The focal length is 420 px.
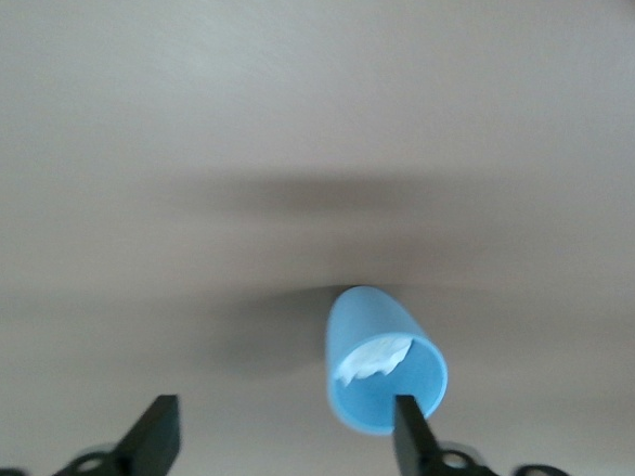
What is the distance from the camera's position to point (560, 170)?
1.144ft

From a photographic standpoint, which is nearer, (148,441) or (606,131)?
(148,441)

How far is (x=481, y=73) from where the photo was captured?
0.320 meters

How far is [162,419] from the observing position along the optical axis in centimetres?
13.4

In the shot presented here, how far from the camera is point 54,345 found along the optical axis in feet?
1.171

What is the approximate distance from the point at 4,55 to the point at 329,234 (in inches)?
10.42

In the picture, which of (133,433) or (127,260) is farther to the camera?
(127,260)

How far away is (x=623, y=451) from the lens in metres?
0.449

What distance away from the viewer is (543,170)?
0.347 m

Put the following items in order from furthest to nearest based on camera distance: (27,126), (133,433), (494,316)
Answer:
(494,316), (27,126), (133,433)

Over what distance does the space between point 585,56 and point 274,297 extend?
0.309 meters

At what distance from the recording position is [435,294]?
1.224 ft

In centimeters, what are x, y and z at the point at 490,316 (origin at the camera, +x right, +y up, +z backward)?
(15.9, -7.2, -38.4)

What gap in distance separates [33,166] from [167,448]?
0.883 ft

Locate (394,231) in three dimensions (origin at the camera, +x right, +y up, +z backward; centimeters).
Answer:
(6.5, 0.5, -35.2)

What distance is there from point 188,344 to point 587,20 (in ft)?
1.341

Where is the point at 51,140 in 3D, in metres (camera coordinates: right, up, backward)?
(-0.197, 0.072, -0.308)

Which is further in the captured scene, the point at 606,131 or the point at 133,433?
the point at 606,131

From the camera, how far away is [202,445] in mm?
401

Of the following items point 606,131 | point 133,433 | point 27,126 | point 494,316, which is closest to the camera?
point 133,433

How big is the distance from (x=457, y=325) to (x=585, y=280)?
0.123 meters

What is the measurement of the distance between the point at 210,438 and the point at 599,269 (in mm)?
397

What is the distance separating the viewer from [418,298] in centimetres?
37.3
